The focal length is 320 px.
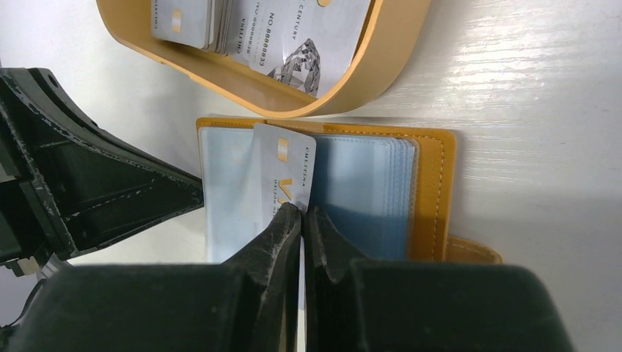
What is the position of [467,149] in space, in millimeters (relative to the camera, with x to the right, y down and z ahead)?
(60, -9, 118)

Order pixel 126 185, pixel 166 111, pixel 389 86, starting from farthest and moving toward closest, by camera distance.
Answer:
pixel 166 111
pixel 126 185
pixel 389 86

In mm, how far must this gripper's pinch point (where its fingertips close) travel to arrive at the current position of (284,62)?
72

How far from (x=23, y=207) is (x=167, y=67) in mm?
125

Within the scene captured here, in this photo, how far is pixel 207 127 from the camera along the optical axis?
0.632ft

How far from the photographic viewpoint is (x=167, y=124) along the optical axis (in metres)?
0.24

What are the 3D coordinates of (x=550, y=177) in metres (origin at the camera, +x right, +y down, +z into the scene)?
(0.081, 0.001, 0.105)

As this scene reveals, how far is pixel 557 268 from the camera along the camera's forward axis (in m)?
0.11

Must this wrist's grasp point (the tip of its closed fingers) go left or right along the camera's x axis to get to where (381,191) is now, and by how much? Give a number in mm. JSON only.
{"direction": "right", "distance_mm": 31}

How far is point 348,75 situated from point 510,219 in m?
0.08

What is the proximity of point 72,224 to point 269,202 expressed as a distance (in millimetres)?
112

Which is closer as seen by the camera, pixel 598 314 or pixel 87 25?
pixel 598 314

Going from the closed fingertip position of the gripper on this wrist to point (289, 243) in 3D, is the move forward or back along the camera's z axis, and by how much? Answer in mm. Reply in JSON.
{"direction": "back", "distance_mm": 52}

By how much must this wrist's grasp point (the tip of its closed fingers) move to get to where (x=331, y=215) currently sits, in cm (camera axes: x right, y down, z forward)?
(1.3, 0.0, -0.8)

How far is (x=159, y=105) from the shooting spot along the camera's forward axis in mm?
243

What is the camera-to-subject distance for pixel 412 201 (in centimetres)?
12.0

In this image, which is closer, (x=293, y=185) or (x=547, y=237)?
(x=547, y=237)

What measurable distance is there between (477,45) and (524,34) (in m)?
0.01

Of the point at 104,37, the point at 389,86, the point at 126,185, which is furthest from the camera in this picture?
the point at 104,37

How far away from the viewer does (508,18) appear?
0.340 ft

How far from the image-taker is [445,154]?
11.4 cm

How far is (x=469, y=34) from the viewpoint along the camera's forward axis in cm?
11.1

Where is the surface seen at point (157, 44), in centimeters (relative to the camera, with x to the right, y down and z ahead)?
(-9.0, -7.8, 18.8)

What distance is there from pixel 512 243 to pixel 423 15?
8.7 centimetres

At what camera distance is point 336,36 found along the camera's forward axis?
132 mm

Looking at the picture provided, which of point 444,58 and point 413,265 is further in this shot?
point 444,58

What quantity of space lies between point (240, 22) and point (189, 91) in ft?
0.24
